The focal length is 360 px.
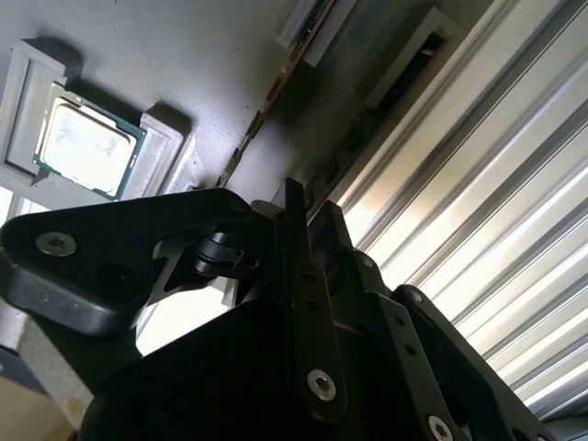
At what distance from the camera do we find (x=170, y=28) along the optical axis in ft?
0.435

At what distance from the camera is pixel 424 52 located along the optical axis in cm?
11.8

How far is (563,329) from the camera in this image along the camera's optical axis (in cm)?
21.8

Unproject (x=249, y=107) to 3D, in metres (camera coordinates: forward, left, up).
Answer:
(0.146, 0.018, 0.045)

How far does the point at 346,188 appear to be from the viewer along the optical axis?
0.162 m

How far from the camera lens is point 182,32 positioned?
0.438ft

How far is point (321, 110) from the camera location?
147mm

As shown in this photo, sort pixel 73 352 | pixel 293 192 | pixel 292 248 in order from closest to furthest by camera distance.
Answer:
1. pixel 73 352
2. pixel 292 248
3. pixel 293 192

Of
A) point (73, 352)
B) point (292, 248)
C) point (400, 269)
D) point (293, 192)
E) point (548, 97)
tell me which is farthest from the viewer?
point (400, 269)

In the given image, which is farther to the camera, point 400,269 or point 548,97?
point 400,269

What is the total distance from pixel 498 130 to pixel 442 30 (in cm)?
6.6

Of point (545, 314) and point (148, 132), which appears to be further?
point (545, 314)

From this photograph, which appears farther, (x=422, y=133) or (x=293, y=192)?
(x=422, y=133)

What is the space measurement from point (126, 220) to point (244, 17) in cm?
9.0

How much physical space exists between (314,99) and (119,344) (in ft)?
0.372

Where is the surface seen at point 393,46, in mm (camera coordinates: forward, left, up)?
(136, -38, 65)

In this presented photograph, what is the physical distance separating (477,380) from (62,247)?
0.310 feet

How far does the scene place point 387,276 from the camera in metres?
0.199

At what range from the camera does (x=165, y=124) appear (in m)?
0.142

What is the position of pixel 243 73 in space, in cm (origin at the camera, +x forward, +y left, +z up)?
(14.0, 1.9, 5.7)

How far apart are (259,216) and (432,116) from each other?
0.304 ft

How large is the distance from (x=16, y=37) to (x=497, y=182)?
0.210 metres

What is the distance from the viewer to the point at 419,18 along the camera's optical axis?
5.17 inches
